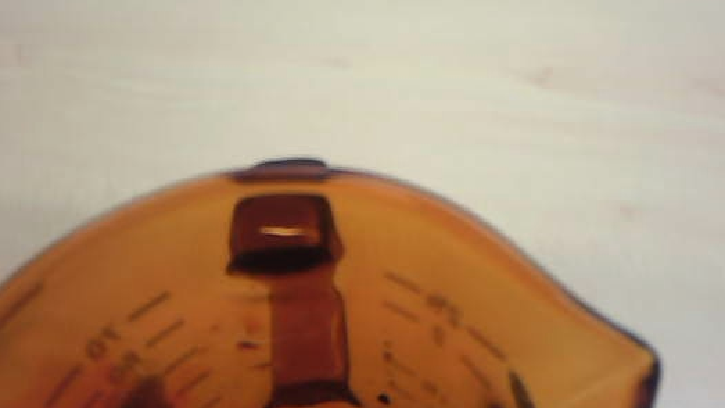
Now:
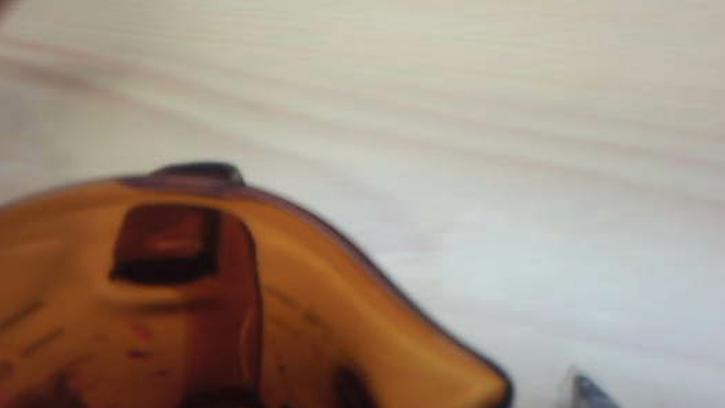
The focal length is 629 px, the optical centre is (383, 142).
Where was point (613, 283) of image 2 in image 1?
out of view
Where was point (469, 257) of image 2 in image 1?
out of view
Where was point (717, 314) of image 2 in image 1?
out of view
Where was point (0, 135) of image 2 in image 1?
out of view
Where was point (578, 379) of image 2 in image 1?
out of view
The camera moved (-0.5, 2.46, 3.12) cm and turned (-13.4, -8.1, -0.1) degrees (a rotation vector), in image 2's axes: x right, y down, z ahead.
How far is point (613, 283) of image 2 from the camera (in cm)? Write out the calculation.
Same point in image 1: out of view, so can't triangulate
Depth ≈ 12.1 cm
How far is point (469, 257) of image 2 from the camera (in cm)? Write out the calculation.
Same point in image 1: out of view, so can't triangulate
Depth ≈ 12.8 cm
